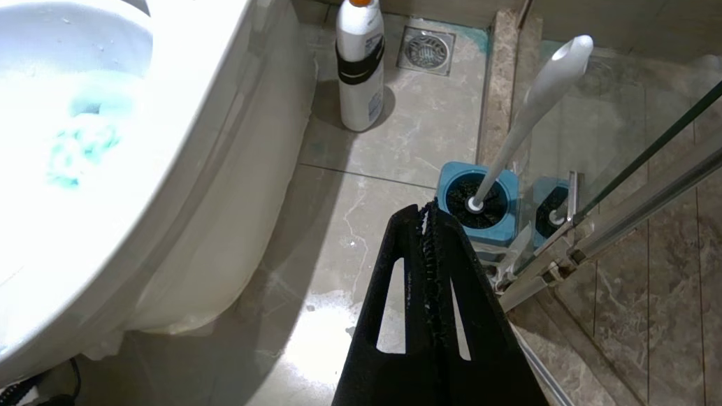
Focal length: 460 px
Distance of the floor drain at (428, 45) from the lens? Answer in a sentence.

The z-distance from the camera to the floor drain at (428, 45) is 81.9cm.

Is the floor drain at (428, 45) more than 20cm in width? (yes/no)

No.

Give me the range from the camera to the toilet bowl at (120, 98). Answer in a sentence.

The depth of the toilet bowl at (120, 98) is 51.7cm.

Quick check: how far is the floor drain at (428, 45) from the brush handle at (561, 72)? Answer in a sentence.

The segment joining the floor drain at (428, 45) and the brush handle at (561, 72) has a length of 55.4cm.

